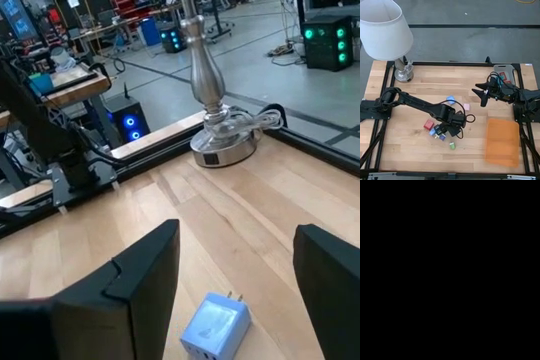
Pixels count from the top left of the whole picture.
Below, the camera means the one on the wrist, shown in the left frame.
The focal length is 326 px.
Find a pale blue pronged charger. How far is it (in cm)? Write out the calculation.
Position in the image: (215, 325)
Edges: (193, 317), (241, 341)
Apparent span = sqrt((241 - 193)^2 + (341 - 317)^2) = 54 px
Actual span: about 5.0 cm
Distance from the camera = focal length * actual span / apparent span = 326 * 5.0 / 54 = 30.2 cm
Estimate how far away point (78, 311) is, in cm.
4.0
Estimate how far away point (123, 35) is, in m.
5.995
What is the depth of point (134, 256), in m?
0.076
